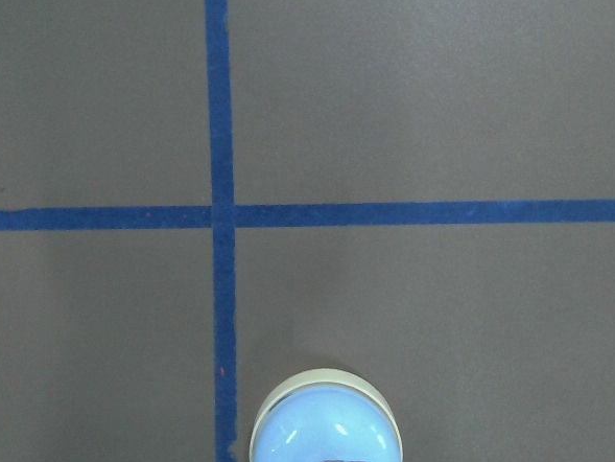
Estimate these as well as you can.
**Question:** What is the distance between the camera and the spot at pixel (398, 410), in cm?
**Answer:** 21.3 cm

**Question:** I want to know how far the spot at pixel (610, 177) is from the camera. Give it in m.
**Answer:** 0.210 m

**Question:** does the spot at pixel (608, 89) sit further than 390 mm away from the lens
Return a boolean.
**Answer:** false

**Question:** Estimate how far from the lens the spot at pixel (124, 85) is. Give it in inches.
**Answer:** 8.3 in

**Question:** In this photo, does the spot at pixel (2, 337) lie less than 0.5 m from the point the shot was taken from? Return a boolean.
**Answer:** true

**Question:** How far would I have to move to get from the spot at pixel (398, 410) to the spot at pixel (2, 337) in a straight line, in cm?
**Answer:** 17.8 cm

